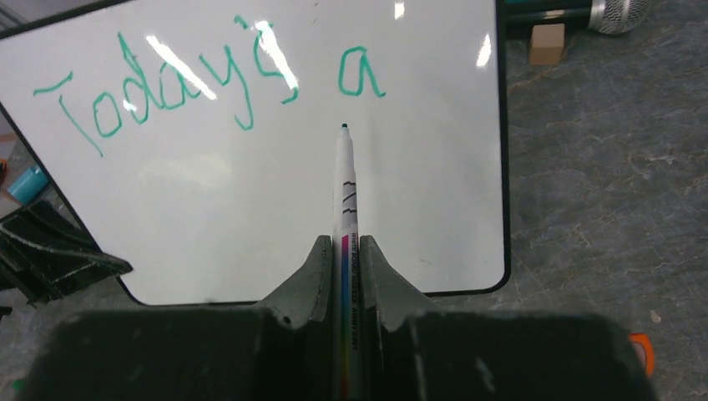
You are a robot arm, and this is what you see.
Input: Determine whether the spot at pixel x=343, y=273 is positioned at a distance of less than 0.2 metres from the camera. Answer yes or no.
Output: yes
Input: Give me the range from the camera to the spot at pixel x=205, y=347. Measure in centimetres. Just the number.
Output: 3.2
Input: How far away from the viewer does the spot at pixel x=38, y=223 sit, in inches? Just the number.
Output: 14.8
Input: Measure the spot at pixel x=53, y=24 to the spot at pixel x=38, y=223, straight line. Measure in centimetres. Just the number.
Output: 21.4
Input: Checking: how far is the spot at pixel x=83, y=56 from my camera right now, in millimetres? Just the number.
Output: 282
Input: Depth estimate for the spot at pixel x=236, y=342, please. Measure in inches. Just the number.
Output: 1.3
